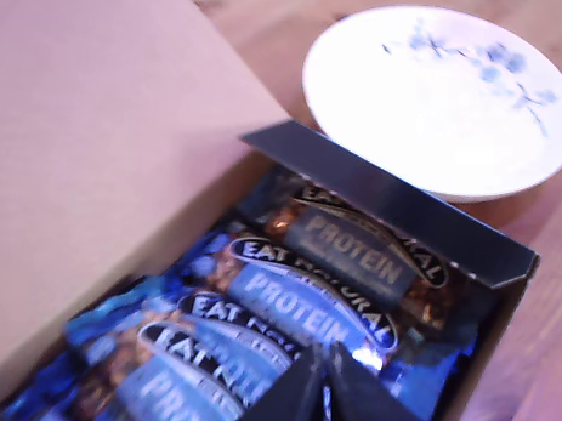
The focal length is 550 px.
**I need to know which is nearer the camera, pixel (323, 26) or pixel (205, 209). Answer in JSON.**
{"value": "pixel (205, 209)"}

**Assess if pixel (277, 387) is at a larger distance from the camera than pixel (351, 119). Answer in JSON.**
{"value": false}

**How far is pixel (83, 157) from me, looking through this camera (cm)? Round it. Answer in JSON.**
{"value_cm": 23}

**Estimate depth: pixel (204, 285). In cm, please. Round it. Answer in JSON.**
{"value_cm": 26}

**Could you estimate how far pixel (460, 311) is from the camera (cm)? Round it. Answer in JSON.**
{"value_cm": 26}

